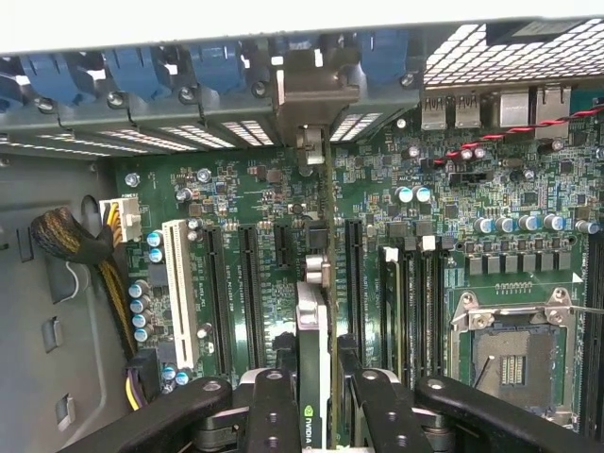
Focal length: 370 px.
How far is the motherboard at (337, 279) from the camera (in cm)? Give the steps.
Physical size ~ 26.9 cm
Edges: (132, 285), (586, 273)
Size in pixels = sqrt((586 - 132)**2 + (285 - 273)**2) = 454 px
Distance from the camera = focal length * physical size / size in pixels = 370 * 26.9 / 454 = 21.9 cm
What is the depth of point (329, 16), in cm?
6.2
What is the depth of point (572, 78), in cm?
17.0
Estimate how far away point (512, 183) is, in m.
0.21
